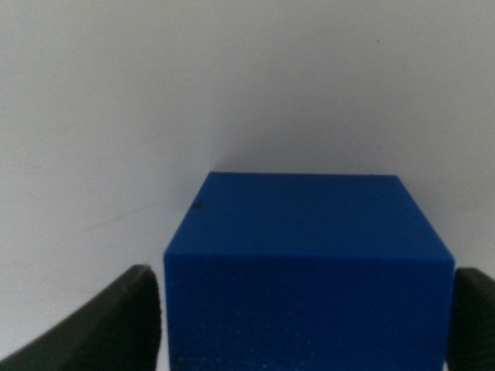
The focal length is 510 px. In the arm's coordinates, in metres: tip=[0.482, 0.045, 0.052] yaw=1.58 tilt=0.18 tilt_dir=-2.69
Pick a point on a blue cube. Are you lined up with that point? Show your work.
Blue cube: at (310, 263)
Spot straight below the gripper: (304, 302)
Offset right in the image ≈ 0.001 m
Offset up in the image ≈ 0.019 m
Image right, in the arm's axes = (cos(yaw), sin(yaw)) = (cos(1.58), sin(1.58)) = (-0.009, 1.000)
Image up, in the arm's axes = (-sin(yaw), cos(yaw)) = (-1.000, -0.009)
Move = offset right × image right + offset up × image up = 0.001 × (-0.009, 1.000) + 0.019 × (-1.000, -0.009) = (-0.019, 0.001) m
Target = tip + move = (0.482, 0.045) + (-0.019, 0.001) = (0.463, 0.046) m
Length of the move = √((-0.019)² + 0.001²) = 0.019 m
Lined up (within 0.02 m)? 0.019 < 0.02, so yes
